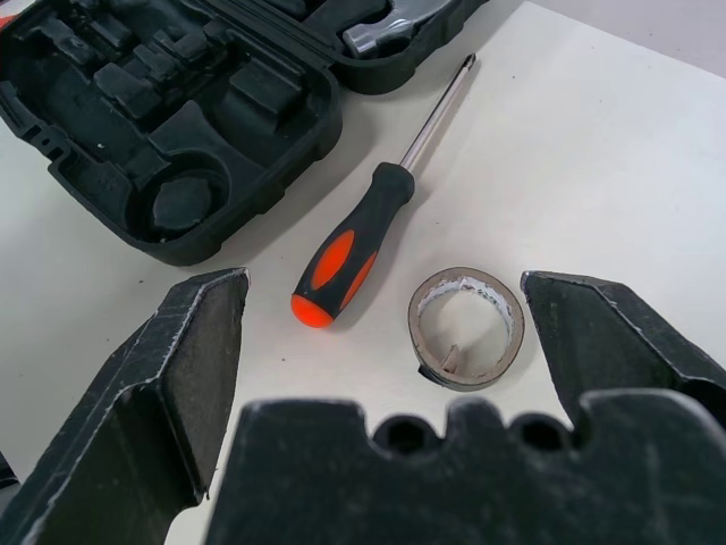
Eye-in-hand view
the tape roll width (real) - 4.6 cm.
